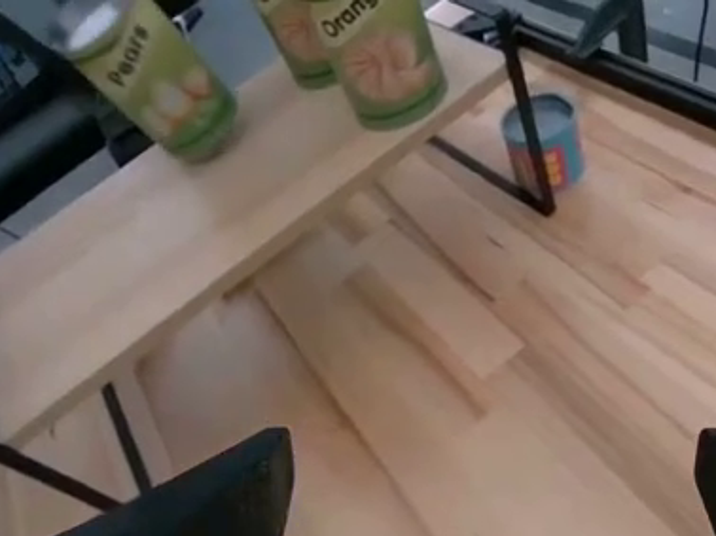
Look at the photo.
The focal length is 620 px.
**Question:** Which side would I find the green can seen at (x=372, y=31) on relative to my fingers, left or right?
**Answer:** left

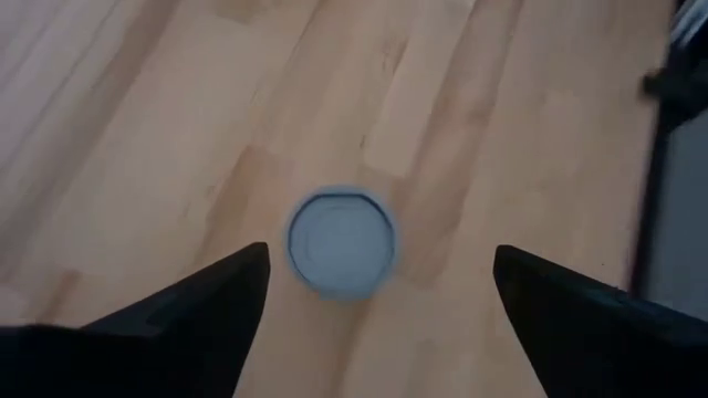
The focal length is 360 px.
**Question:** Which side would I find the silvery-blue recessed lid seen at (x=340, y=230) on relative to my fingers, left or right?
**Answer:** left

